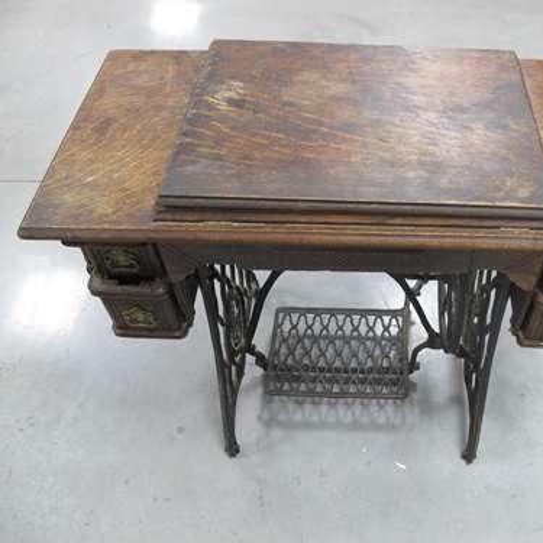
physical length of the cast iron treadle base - 29 cm
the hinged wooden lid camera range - 121 cm
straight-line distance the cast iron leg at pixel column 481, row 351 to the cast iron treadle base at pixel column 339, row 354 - 32 cm
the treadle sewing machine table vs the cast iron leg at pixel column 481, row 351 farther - The cast iron leg
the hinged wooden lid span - 52 cm
